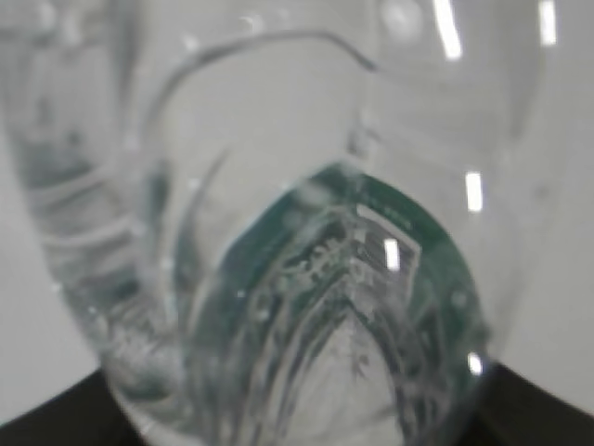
> What is the direct line distance between point (6, 346) and point (30, 359)?
Options: 2.4 centimetres | 4.1 centimetres | 1.4 centimetres | 7.0 centimetres
2.4 centimetres
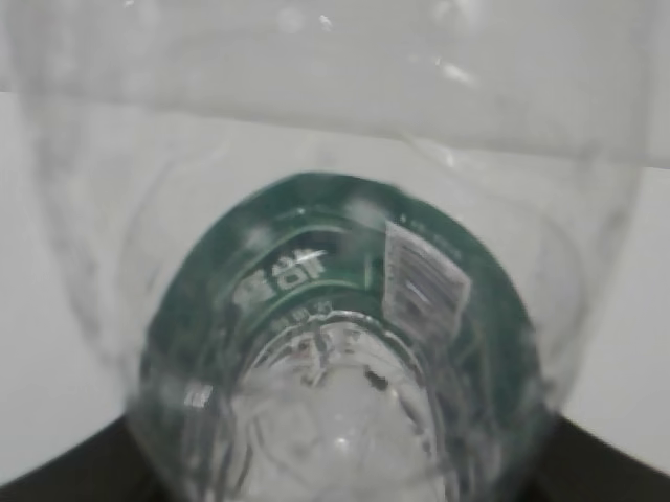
> What is the direct line distance between point (188, 53) and point (229, 126)?
Options: 7.7 centimetres | 4.4 centimetres
7.7 centimetres
